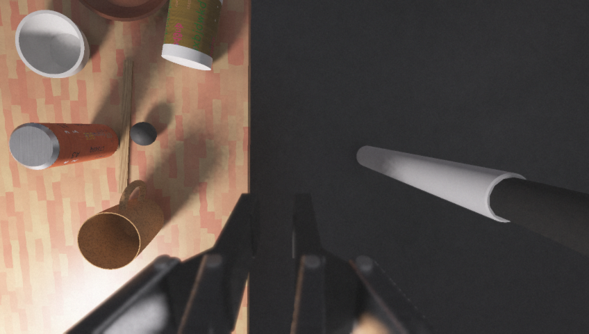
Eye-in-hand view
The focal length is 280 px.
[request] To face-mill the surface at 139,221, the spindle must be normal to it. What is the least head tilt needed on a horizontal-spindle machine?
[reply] 1°
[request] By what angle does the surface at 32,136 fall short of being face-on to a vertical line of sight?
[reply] 0°
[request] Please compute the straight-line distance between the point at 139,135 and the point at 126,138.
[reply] 5 cm
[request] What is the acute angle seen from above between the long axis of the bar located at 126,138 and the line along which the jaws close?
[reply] 83°
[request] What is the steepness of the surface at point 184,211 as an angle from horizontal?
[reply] 0°
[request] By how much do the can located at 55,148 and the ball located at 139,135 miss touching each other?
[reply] 3 cm
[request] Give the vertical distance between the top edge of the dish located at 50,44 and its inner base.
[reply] 3 cm
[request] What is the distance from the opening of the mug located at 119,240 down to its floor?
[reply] 9 cm
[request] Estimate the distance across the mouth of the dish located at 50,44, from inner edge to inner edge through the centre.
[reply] 8 cm
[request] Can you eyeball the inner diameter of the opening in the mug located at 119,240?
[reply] 8 cm
